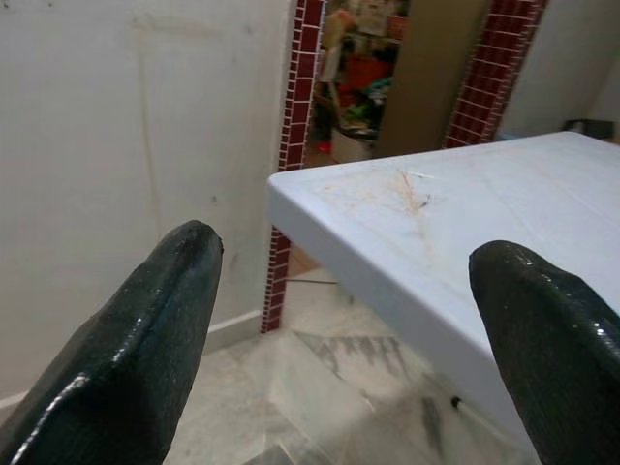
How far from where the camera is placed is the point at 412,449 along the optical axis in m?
0.92

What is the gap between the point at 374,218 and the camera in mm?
362

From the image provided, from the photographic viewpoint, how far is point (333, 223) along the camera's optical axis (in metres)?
0.34

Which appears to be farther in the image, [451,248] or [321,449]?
[321,449]

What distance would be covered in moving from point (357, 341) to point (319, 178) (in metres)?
0.90

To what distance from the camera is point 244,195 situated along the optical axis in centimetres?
95.0

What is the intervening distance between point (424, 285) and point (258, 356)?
92.6 centimetres

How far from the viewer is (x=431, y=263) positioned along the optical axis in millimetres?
309

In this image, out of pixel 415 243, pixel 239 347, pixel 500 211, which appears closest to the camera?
pixel 415 243

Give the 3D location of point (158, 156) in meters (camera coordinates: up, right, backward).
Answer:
(0.143, -0.300, -0.796)

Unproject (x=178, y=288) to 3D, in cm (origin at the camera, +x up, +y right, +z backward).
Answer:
(-1.1, -2.3, -7.2)

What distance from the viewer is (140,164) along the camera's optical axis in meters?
0.78

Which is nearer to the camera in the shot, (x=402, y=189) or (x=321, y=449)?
(x=402, y=189)

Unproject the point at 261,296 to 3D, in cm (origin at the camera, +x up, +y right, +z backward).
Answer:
(-20.2, -13.2, -114.1)

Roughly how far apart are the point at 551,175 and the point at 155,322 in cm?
63.5

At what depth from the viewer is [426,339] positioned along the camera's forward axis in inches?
10.43

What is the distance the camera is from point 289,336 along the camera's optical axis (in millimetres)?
1201

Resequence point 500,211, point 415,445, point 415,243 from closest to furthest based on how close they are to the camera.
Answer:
1. point 415,243
2. point 500,211
3. point 415,445

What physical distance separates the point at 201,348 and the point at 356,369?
1115 millimetres

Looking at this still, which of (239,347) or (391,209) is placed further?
(239,347)

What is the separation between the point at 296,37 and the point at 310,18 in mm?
45

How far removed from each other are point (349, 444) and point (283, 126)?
75.9 cm

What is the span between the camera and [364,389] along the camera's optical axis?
1.06 metres
